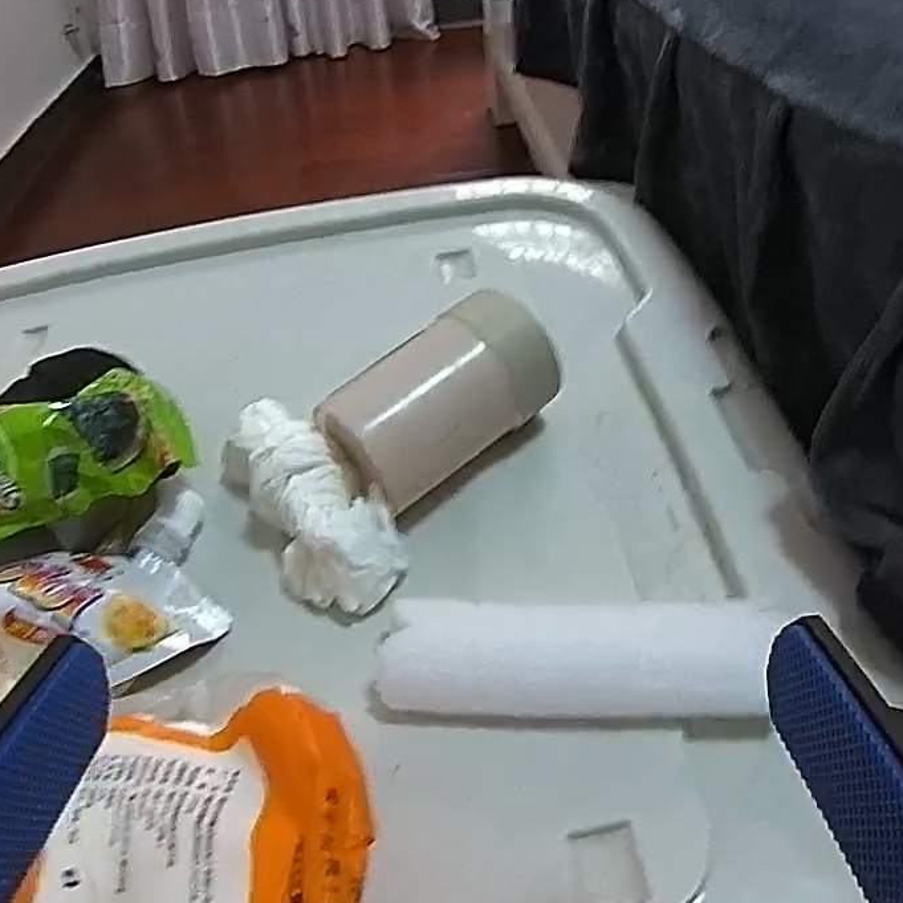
Checking: how far is the crumpled tissue at pixel (325, 515) from my camera right now in metres? Return JSON. -> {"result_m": 0.250}
From the image, estimate how long the beige cup at pixel (444, 409) really is. (Unit: metres) Return JSON. -> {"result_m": 0.082}
From this photo, how wide is the beige cup at pixel (444, 409) in metres? Return JSON. -> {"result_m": 0.047}
What's the depth of the white foam roll at pixel (577, 661) in this frame in metres? Return JSON. -> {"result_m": 0.214}
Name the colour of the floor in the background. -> The floor is reddish-brown.
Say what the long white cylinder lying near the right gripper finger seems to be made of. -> It seems to be made of soft foam.
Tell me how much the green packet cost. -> I can't tell what the green packet cost from the photo.
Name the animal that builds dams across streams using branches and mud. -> The beaver builds dams from branches and mud.
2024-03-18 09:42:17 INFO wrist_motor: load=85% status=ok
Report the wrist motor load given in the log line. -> The wrist motor load is 85%.
